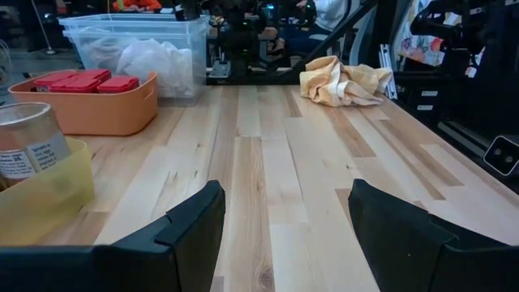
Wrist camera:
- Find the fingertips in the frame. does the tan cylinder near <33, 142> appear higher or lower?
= Higher.
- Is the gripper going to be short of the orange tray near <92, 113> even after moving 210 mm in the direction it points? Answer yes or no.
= Yes.
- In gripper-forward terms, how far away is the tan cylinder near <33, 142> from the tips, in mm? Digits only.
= 135
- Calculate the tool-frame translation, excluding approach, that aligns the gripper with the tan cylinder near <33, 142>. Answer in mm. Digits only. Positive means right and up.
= (-226, -22)
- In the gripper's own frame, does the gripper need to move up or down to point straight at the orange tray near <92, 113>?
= down
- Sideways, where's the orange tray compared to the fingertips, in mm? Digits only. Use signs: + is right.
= -284
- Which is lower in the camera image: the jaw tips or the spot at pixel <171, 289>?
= The spot at pixel <171, 289>.
